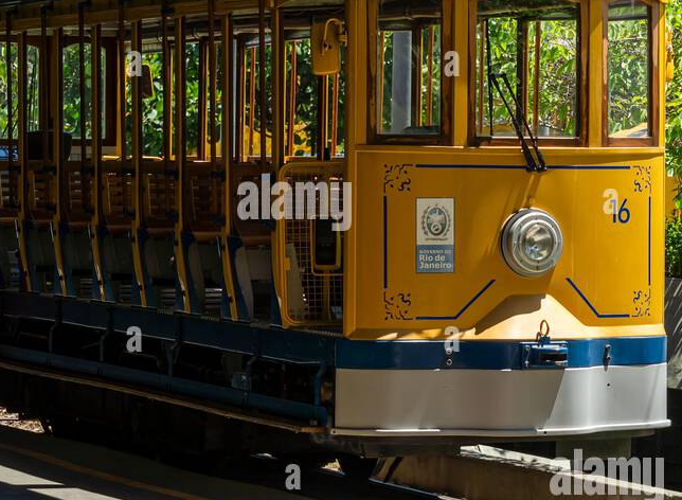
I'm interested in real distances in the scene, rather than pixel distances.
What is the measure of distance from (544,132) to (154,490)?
3.42m

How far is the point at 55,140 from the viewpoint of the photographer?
48.8ft

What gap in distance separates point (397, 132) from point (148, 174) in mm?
2515

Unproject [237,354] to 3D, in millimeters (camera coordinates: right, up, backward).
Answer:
(-663, -670, -12784)

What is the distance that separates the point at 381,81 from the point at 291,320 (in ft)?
5.05

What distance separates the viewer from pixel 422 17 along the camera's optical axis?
39.6 feet

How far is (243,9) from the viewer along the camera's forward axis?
12.8m

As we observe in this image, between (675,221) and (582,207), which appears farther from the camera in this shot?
(675,221)

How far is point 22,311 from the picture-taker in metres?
15.5

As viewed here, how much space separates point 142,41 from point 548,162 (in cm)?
370

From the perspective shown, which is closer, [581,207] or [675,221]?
[581,207]

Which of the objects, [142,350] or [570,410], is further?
[142,350]

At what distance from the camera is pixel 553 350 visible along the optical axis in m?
11.7

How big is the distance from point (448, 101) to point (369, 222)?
3.01ft

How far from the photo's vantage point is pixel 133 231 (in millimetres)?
13814

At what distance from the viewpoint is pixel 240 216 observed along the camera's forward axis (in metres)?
12.6

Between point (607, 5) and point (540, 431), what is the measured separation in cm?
271

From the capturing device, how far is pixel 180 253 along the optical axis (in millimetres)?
13213

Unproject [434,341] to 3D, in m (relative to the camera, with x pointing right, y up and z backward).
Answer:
(0.55, -0.54, -11.70)

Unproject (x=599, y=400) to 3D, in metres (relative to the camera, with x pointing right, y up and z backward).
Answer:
(1.54, -0.90, -11.93)

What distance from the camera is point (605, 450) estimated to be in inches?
484
